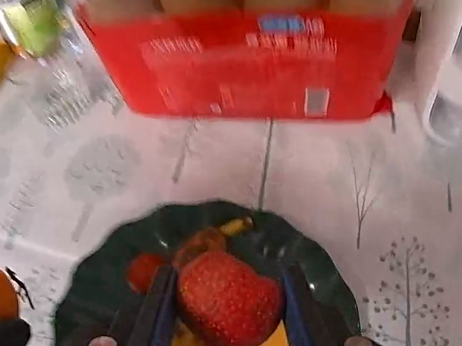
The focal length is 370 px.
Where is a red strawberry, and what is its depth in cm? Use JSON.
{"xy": [227, 300], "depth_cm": 10.6}
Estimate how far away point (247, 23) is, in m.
0.27
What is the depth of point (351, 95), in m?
0.33
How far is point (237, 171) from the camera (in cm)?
35.6
